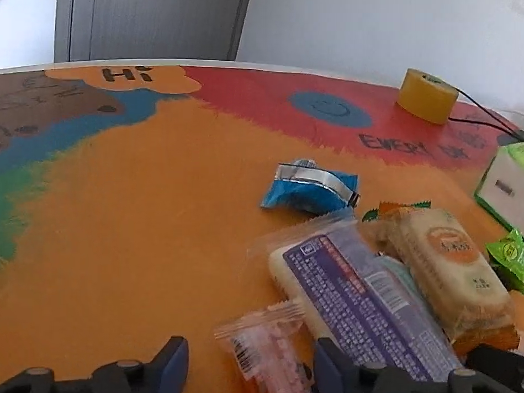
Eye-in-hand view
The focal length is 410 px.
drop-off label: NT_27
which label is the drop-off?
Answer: NT_27
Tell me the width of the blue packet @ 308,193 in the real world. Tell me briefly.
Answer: About 3.2 cm.
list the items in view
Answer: snack packets, yellow tape roll, painted table, black cable, gripper fingers
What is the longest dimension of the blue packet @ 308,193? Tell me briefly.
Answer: 5.7 cm.
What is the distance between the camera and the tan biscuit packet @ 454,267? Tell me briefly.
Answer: I'd say 18.3 cm.
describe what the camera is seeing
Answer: A painted, mostly orange tabletop holds several wrapped snack packets and a roll of yellow tape, with dark gripper fingers along the bottom edge.
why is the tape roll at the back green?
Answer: The tape roll at the back is actually yellow, not green.
